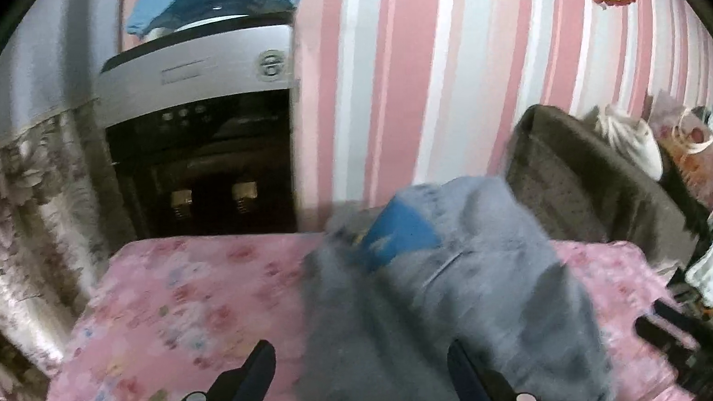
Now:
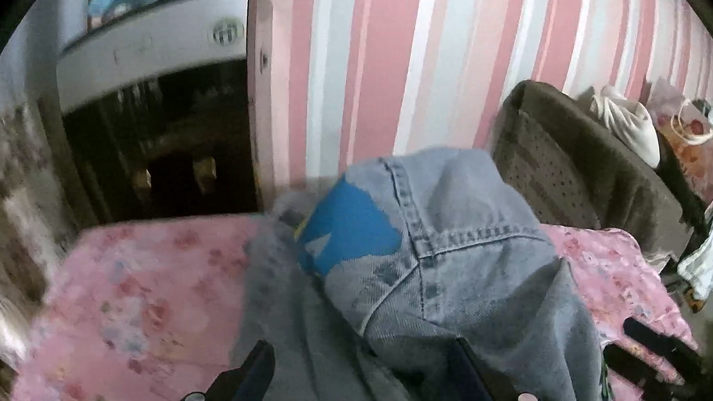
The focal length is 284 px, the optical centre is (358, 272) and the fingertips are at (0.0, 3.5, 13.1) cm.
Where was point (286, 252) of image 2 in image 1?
[344, 262]
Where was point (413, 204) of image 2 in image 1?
[450, 219]
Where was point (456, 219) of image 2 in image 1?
[480, 231]
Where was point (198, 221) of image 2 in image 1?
[251, 238]
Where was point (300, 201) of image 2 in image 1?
[353, 219]
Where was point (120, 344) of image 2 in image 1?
[183, 343]
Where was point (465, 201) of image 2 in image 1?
[486, 219]
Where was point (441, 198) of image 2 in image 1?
[468, 216]
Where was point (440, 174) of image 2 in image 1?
[467, 198]
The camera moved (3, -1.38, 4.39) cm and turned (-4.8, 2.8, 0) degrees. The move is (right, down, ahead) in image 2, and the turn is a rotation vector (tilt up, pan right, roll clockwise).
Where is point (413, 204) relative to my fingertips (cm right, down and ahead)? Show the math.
Same point in image 1: (450, 219)
Lens distortion: too large to triangulate
Estimated depth: about 14.0 cm
Right of the camera: about 2.8 cm
Down from the camera: about -3.5 cm
Offset = (right, down, depth) - fingertips = (2.8, -3.5, 14.0) - (0.0, 3.5, 13.1) = (2.8, -7.0, 0.9) cm
Between the fingers? no
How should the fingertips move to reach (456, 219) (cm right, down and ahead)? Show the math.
Same point in image 1: (480, 231)
Lens distortion: too large to triangulate
Estimated depth: about 13.6 cm
Right of the camera: about 4.9 cm
Down from the camera: about -2.7 cm
Offset = (right, down, depth) - fingertips = (4.9, -2.7, 13.6) - (0.0, 3.5, 13.1) = (4.9, -6.2, 0.5) cm
Between the fingers? no
